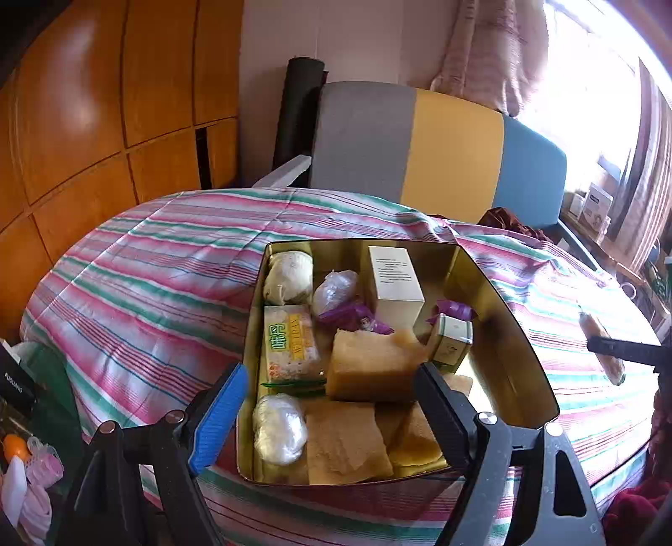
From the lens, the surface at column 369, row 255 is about 30.8 centimetres away.
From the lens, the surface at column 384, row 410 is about 18.4 centimetres away.
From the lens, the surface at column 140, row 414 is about 18.0 centimetres away.
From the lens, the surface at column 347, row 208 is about 49.9 centimetres away.
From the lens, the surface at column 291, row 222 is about 45.8 centimetres away.
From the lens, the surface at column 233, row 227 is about 44.2 centimetres away.
